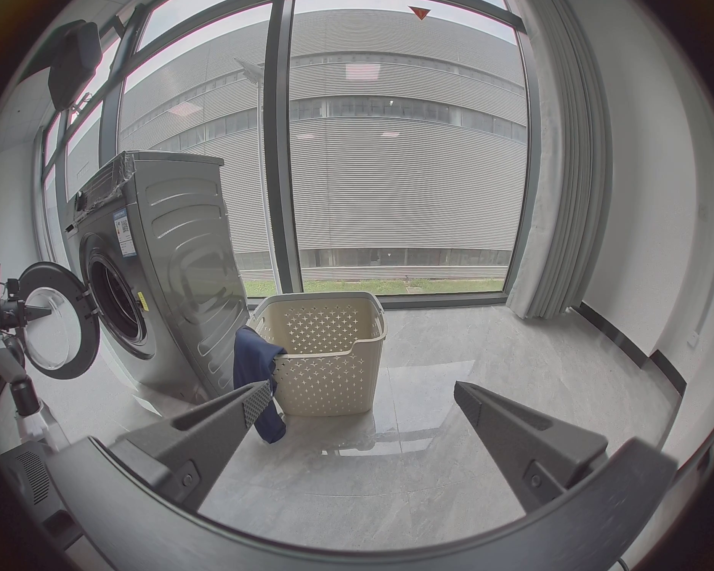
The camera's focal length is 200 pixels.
**Question:** The spot at x=356, y=187 is it farther from camera than the spot at x=362, y=463?
1) No 2) Yes
**Answer:** 2)

**Question:** Distance from the spot at x=279, y=193 to the spot at x=356, y=187?
1) 0.16 m 2) 0.25 m 3) 0.39 m 4) 0.62 m
**Answer:** 3)

**Question:** The spot at x=279, y=193 — depth?
1) 1.36 m 2) 0.82 m
**Answer:** 2)

**Question:** How far is the spot at x=361, y=154 from me, looking through this camera?
1) 0.90 m 2) 0.25 m 3) 0.48 m 4) 0.14 m
**Answer:** 1)

**Question:** How far into the scene is the spot at x=197, y=144, counting from the camera?
1) 0.27 m 2) 0.16 m 3) 0.76 m 4) 0.45 m
**Answer:** 3)

**Question:** Measure the straight-line distance from the spot at x=361, y=154 to the spot at x=529, y=233.
1) 1.87 m 2) 3.43 m 3) 1.02 m
**Answer:** 3)

